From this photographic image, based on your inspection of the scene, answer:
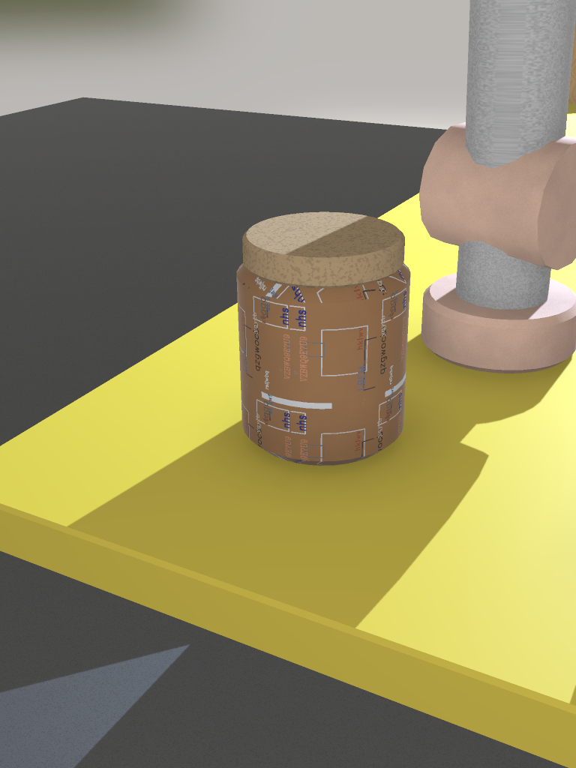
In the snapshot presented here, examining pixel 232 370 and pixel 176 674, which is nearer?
pixel 232 370

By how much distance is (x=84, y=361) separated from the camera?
2.47 m

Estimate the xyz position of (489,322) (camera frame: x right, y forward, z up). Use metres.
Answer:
(0.119, 0.560, 0.037)

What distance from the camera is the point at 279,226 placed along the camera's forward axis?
476 millimetres

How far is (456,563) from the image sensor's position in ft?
1.33

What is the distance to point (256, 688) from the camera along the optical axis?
55.26 inches

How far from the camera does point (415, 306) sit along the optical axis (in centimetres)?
67.6

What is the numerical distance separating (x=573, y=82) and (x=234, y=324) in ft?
3.20

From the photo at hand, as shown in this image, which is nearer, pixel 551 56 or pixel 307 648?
pixel 307 648

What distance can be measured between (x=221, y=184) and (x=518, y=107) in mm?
3721

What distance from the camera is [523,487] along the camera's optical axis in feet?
1.50

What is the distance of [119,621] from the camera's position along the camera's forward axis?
154.4cm

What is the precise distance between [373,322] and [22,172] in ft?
13.92

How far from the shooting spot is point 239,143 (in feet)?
16.10

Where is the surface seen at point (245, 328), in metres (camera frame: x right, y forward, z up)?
(-0.021, 0.465, 0.027)

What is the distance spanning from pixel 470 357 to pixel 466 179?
10.5cm

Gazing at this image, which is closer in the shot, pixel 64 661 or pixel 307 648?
pixel 307 648
